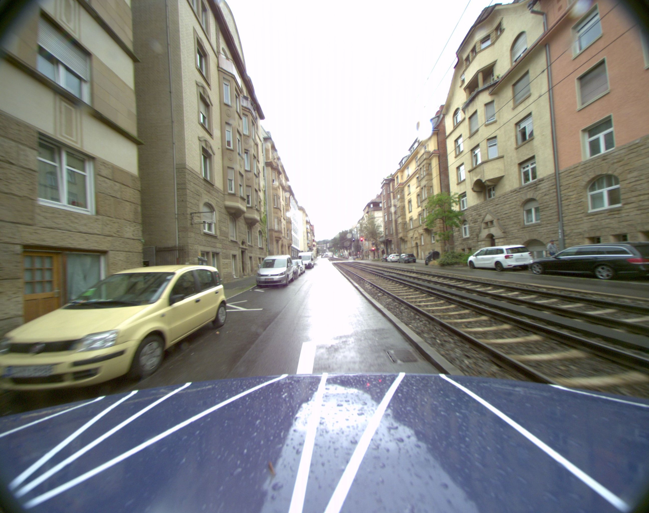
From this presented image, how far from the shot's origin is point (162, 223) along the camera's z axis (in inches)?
450

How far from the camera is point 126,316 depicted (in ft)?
10.5

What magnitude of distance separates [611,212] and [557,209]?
3030mm

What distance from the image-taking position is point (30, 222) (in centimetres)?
533

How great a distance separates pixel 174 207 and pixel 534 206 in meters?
24.8

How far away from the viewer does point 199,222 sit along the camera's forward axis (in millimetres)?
12532

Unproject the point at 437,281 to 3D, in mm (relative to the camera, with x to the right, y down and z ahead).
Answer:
(6392, 1275, 13033)

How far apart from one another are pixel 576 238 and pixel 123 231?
78.7 feet

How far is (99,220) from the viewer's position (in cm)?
696

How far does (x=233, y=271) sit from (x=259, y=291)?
5.50m

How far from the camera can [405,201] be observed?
4455 cm

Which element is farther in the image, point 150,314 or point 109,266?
point 109,266

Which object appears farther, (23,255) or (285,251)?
(285,251)

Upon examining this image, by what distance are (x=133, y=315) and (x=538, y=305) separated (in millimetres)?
9669

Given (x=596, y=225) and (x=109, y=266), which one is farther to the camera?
(x=596, y=225)

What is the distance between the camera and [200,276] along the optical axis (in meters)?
4.92

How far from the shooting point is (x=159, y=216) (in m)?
11.4

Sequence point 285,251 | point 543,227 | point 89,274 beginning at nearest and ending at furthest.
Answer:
point 89,274
point 543,227
point 285,251

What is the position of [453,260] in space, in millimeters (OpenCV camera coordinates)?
(11939, 164, 21280)

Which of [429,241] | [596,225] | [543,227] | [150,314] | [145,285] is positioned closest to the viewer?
[150,314]

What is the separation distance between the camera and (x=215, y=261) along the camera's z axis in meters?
14.7

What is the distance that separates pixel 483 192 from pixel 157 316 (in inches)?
1098

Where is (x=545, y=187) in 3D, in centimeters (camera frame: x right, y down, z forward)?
(1584, -517, 1641)
